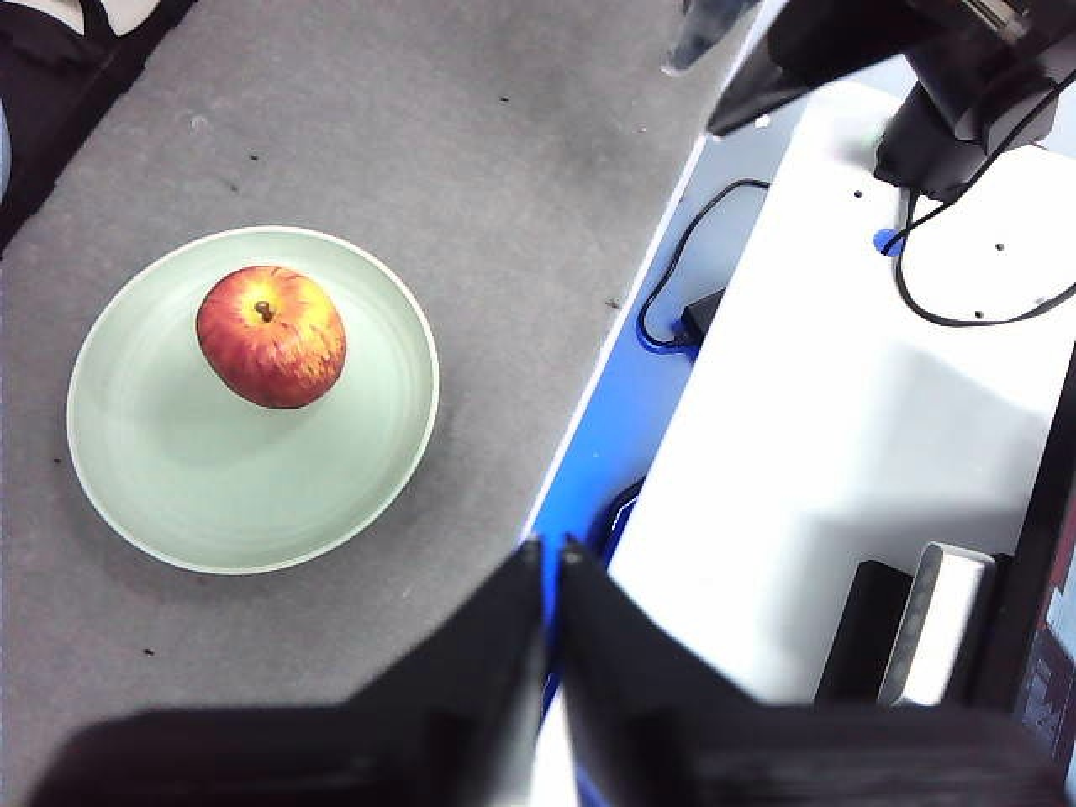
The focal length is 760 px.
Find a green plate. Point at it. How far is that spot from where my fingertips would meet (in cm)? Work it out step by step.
Where the fingertips would meet: pixel (550, 558), depth ≈ 13.3 cm
Green plate: pixel (219, 483), depth ≈ 42.3 cm
Forward = object depth - fingertip depth = 42.3 - 13.3 = 29.0 cm
Right of the fingertips ≈ -18.3 cm
Down from the fingertips ≈ 1.7 cm
Distance = √(forward² + right² + down²) = √(29.0² + (-18.3)² + 1.7²) = 34.3 cm
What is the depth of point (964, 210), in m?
0.480
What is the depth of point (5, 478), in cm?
42.8
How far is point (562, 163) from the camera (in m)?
0.489
